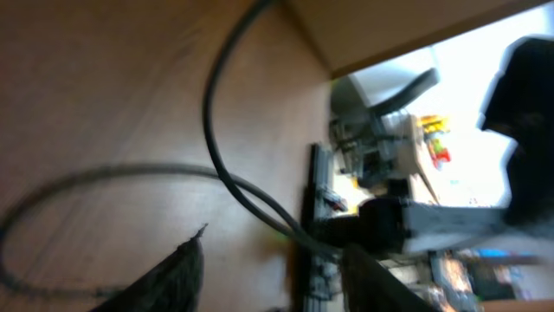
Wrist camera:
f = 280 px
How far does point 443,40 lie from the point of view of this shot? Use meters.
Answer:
0.729 meters
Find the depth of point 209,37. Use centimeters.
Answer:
41.4 centimeters
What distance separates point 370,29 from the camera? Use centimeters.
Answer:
73.7 centimeters
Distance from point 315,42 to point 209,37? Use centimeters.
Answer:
44.3 centimeters
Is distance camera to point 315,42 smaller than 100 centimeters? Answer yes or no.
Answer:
Yes
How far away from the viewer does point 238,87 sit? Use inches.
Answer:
17.4 inches
